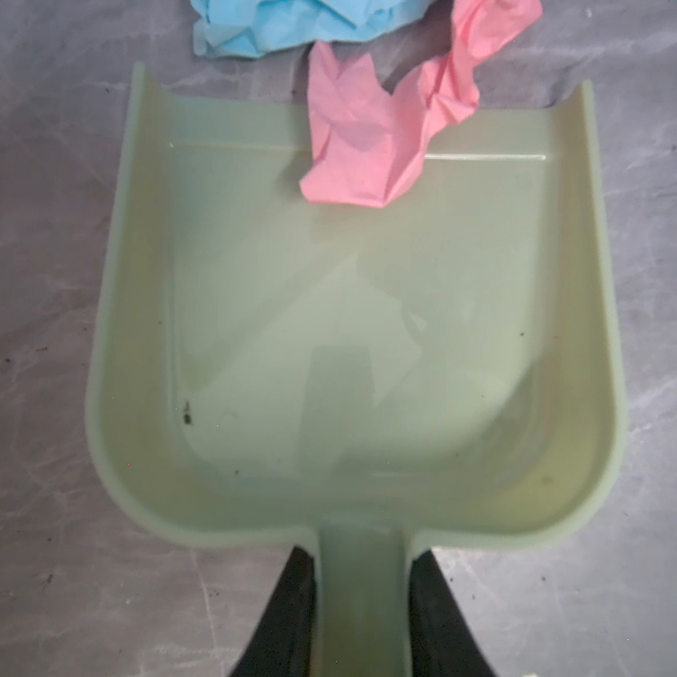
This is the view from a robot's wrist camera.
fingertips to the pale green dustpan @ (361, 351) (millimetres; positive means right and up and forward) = (1, 34, 34)
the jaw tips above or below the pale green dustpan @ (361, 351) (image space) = below
